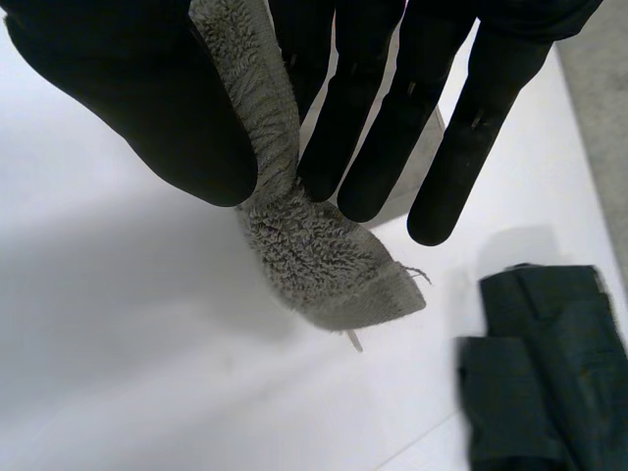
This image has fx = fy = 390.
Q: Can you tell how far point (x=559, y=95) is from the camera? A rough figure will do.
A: 24 inches.
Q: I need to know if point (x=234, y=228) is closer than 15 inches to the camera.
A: Yes.
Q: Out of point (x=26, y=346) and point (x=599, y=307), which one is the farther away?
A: Point (x=599, y=307).
